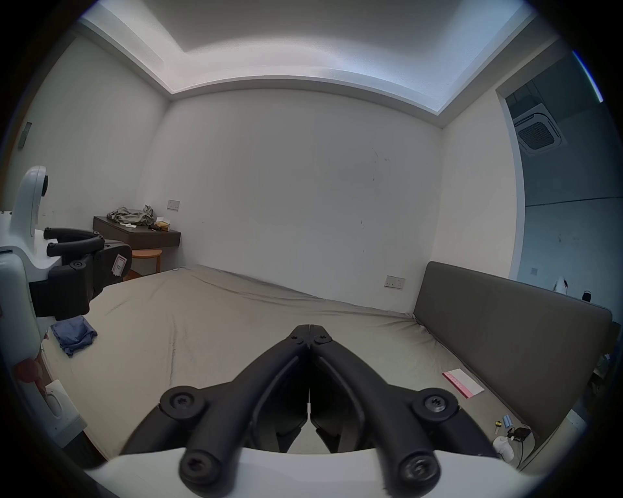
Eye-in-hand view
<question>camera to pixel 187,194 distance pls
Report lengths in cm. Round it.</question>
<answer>Roughly 147 centimetres.</answer>
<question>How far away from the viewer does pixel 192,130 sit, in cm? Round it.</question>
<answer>The depth is 142 centimetres.</answer>
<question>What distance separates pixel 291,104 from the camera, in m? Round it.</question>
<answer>Roughly 1.37 metres.</answer>
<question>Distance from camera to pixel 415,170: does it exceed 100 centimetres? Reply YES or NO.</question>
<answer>YES.</answer>
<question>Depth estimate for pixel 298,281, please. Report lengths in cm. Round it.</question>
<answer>It's about 147 centimetres away.</answer>
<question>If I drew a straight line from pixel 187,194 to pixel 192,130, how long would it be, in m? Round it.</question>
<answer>Around 0.74 metres, point to point.</answer>
